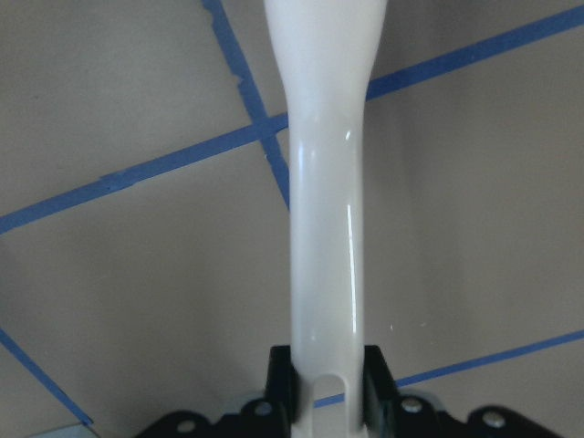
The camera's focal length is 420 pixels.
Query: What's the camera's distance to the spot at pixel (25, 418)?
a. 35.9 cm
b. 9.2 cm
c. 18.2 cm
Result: a
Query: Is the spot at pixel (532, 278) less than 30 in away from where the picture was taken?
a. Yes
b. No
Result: a
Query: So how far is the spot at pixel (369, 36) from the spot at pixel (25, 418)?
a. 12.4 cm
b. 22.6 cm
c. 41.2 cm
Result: c
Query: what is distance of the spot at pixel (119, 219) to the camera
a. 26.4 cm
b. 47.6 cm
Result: a
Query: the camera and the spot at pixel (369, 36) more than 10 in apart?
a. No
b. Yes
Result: a
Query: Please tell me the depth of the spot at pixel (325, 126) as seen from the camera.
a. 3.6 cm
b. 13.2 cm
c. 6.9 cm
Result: b
